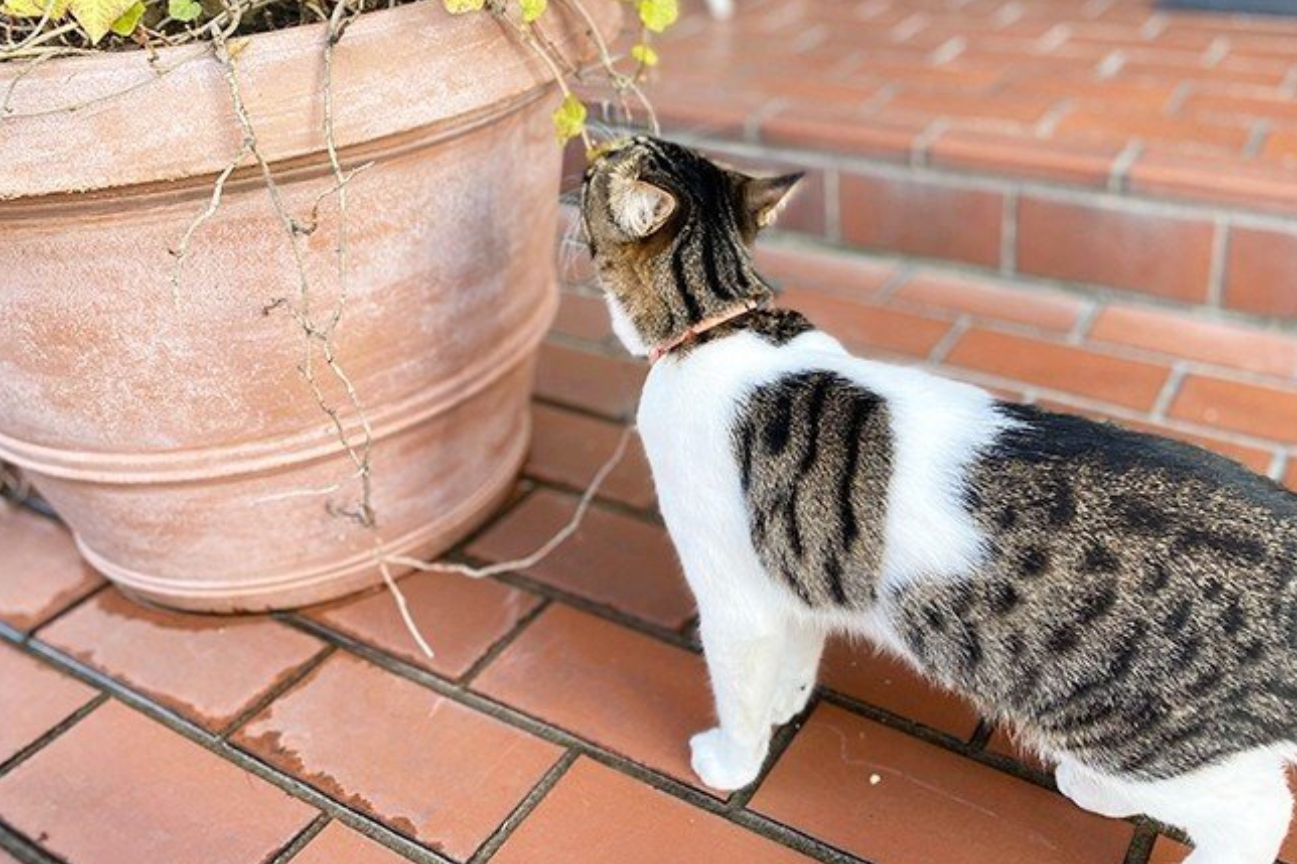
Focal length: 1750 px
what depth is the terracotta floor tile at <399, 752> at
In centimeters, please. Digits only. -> 107.5
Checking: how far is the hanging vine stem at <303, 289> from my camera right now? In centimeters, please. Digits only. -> 103.3
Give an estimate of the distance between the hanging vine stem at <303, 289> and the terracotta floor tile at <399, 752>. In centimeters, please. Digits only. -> 29.1
